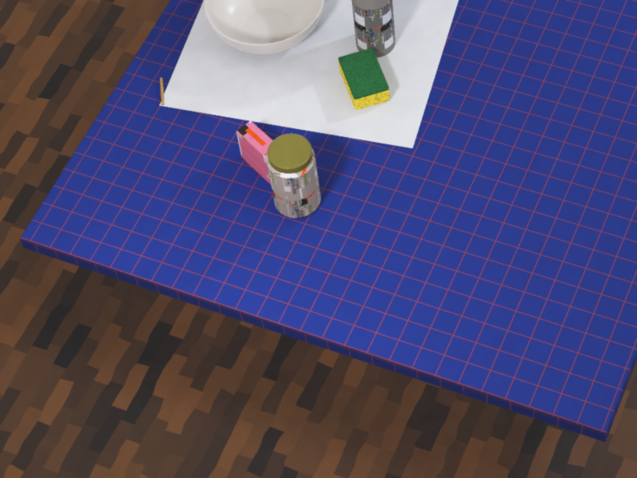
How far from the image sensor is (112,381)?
3.383m

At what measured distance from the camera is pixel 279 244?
248.2 cm

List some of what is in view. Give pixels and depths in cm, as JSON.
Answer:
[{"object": "jar", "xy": [293, 175], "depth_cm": 241.6}]

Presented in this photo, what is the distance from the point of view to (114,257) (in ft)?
8.182

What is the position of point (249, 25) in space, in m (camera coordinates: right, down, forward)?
(-0.113, -0.349, 2.729)

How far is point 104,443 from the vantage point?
3.304 metres

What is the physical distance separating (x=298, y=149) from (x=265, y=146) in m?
0.095

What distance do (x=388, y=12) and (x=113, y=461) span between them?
1162 millimetres

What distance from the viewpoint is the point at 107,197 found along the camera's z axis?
255.9 centimetres

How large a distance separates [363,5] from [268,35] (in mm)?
207

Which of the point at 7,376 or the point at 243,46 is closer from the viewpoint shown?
the point at 243,46

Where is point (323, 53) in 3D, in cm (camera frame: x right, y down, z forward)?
(0.8, -29.9, 268.6)

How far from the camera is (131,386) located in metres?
3.372

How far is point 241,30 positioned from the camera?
272.3 centimetres

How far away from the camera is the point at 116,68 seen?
3.863 metres

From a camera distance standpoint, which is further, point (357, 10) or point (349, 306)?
point (357, 10)

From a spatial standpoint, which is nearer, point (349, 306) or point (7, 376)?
point (349, 306)

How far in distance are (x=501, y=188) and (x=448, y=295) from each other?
20.7cm
